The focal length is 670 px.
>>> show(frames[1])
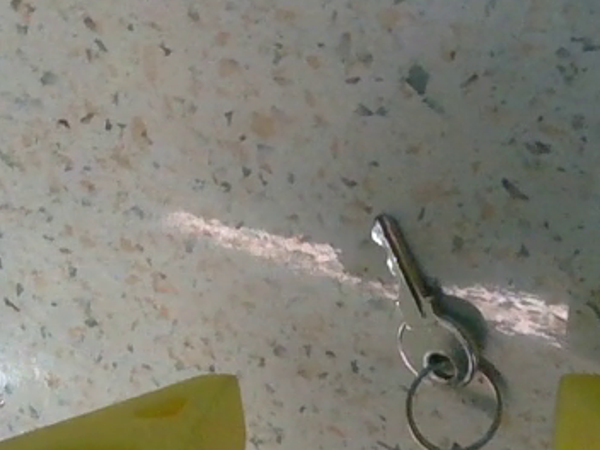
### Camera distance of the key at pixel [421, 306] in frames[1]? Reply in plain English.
The distance from the camera to the key at pixel [421, 306] in frames[1] is 0.107 m.

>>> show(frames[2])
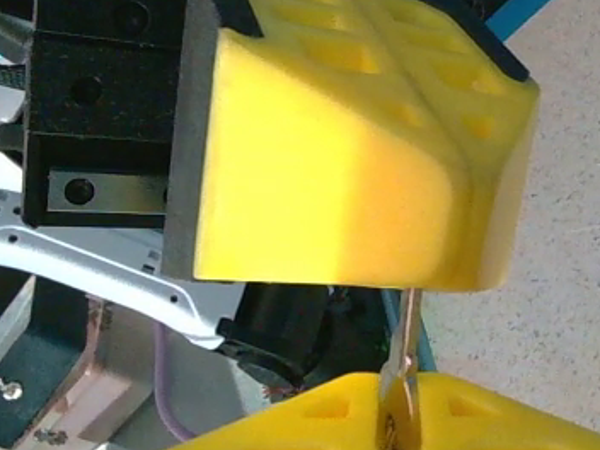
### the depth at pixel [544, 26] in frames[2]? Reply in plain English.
Pixel [544, 26] in frames[2] lies at roughly 0.616 m from the camera.

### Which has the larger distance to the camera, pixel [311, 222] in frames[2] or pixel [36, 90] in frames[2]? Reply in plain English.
Comparing how far pixel [311, 222] in frames[2] and pixel [36, 90] in frames[2] are from the camera, the farther is pixel [36, 90] in frames[2].

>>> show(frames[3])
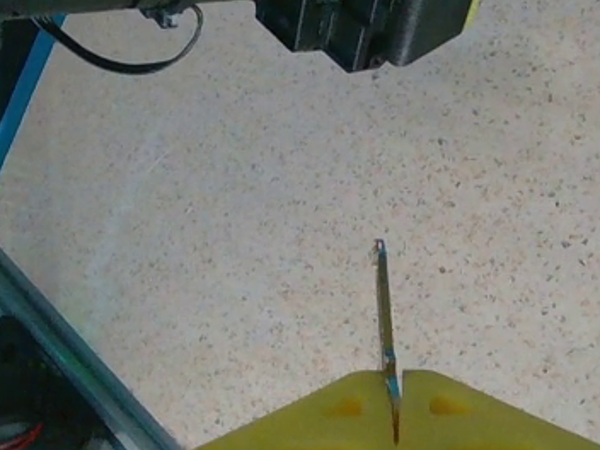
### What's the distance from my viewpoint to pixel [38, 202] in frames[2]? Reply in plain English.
Pixel [38, 202] in frames[2] appears at a camera distance of 0.148 m.

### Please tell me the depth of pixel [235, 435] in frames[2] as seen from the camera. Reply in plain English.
The camera sees pixel [235, 435] in frames[2] at a depth of 0.077 m.

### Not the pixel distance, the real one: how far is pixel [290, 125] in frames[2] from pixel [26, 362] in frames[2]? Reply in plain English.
distance from pixel [290, 125] in frames[2] to pixel [26, 362] in frames[2] is roughly 0.833 m

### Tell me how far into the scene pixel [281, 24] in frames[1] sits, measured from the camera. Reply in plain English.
Pixel [281, 24] in frames[1] has a depth from the camera of 0.098 m.

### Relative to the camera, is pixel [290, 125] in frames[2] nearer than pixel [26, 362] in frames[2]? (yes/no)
yes

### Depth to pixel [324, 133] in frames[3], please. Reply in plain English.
Pixel [324, 133] in frames[3] sits 0.442 m from the camera.

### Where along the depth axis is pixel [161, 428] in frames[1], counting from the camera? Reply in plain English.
From the lens, pixel [161, 428] in frames[1] is about 0.080 m away.

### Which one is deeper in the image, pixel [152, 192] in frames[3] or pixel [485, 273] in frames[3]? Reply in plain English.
Depth comparison of pixel [485, 273] in frames[3] and pixel [152, 192] in frames[3]: the farther is pixel [152, 192] in frames[3].

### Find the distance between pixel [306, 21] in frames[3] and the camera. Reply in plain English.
Seen from the camera, pixel [306, 21] in frames[3] lies at a depth of 0.261 m.

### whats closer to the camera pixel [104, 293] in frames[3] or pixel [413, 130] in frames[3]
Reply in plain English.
In the comparison between pixel [104, 293] in frames[3] and pixel [413, 130] in frames[3], the closer to the camera is pixel [413, 130] in frames[3].

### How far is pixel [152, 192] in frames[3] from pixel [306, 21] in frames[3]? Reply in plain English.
The distance separating pixel [152, 192] in frames[3] and pixel [306, 21] in frames[3] is roughly 0.328 m.

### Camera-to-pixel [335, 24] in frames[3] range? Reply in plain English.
The range from the camera to pixel [335, 24] in frames[3] is 0.268 m.

